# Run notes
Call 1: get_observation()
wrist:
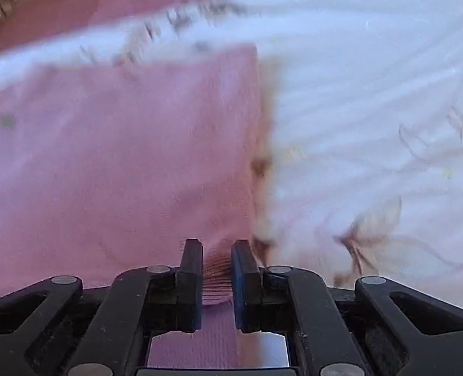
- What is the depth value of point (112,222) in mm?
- 210 millimetres.
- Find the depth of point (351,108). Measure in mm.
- 243 millimetres.
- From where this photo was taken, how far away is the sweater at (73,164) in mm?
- 249 millimetres.
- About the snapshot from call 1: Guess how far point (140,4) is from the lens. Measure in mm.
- 1133 millimetres.
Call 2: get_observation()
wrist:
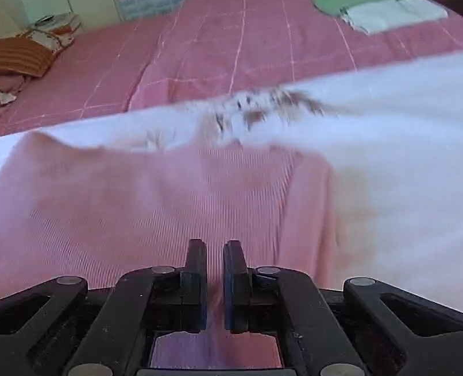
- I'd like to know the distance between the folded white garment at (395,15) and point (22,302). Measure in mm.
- 1255 millimetres.
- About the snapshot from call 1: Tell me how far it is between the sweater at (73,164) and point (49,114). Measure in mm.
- 72 millimetres.
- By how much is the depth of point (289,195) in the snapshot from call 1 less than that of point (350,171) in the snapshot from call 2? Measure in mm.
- 86 millimetres.
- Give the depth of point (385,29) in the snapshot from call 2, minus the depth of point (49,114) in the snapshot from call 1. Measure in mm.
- 753 millimetres.
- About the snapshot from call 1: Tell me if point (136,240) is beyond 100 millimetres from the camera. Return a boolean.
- True
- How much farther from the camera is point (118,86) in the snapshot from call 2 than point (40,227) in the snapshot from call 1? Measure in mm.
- 1021 millimetres.
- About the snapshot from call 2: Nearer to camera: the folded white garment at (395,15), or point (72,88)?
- The folded white garment at (395,15).
